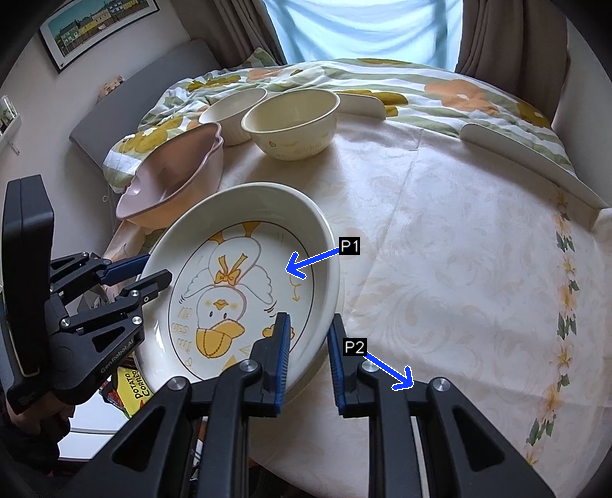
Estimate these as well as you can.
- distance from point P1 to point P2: 0.11 m
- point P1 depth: 0.16 m
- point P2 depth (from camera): 0.07 m
